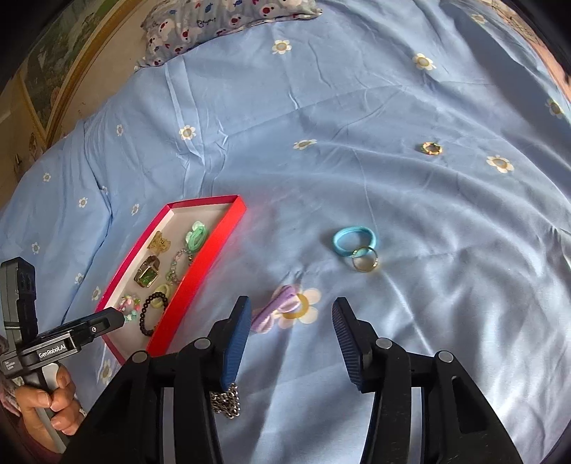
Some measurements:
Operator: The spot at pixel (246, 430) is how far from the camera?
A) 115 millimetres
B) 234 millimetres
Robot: A) 115 millimetres
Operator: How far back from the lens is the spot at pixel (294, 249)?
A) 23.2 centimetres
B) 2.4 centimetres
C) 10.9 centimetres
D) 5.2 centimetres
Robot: A) 23.2 centimetres
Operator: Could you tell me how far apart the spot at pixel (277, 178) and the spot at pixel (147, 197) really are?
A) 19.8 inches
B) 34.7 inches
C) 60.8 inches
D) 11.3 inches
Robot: A) 19.8 inches
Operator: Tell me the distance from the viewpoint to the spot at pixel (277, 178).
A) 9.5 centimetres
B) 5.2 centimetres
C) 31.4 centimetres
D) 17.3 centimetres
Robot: C) 31.4 centimetres
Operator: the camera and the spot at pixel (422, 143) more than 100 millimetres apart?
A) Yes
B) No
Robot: A) Yes
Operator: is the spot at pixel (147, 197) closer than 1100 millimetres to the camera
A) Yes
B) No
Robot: A) Yes
